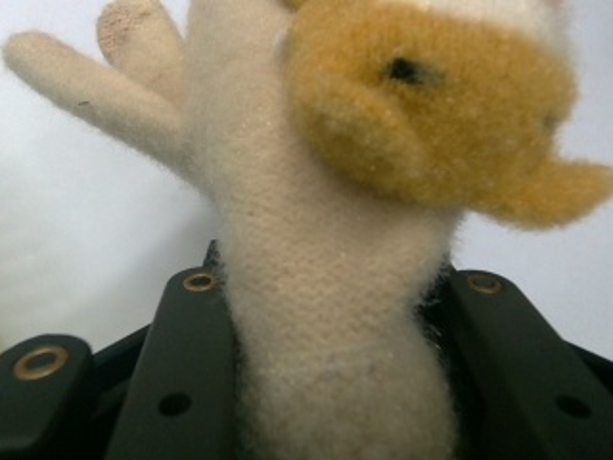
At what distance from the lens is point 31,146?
20.8 cm

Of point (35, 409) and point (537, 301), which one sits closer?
point (35, 409)

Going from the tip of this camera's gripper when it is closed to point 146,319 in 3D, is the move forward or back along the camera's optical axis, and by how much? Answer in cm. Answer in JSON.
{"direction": "forward", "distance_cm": 7.4}

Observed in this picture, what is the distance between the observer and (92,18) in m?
0.24

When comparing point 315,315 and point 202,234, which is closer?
point 315,315

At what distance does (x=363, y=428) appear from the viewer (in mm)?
65

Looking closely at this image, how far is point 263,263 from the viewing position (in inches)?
2.88

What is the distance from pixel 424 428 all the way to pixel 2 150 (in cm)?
23.7

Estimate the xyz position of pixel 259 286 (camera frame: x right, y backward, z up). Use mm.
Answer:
(-8, -73, -10)

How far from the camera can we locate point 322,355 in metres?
0.07

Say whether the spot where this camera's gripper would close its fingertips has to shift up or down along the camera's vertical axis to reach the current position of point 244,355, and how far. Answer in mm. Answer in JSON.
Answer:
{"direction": "down", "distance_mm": 26}

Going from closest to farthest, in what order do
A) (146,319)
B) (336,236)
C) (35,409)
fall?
1. (35,409)
2. (336,236)
3. (146,319)

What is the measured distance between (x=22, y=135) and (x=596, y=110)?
301 millimetres

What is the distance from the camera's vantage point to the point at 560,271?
0.19 meters

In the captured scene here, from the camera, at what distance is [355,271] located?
0.234 ft

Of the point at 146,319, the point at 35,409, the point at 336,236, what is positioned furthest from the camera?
the point at 146,319

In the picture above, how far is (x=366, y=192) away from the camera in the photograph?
0.07 m

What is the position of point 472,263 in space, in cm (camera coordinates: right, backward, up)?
(7.6, -19.3, -1.5)

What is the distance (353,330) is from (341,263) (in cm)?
1.1

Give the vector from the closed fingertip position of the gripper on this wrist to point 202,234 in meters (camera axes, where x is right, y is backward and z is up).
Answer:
(-0.050, -0.088, -0.007)

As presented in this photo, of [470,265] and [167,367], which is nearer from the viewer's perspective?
[167,367]

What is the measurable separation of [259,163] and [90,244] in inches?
5.90

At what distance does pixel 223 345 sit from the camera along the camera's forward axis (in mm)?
65

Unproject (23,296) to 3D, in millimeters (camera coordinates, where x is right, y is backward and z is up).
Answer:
(-129, -184, -30)

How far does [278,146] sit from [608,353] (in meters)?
0.19

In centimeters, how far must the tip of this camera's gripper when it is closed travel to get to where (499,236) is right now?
12.6

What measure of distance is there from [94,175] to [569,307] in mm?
233
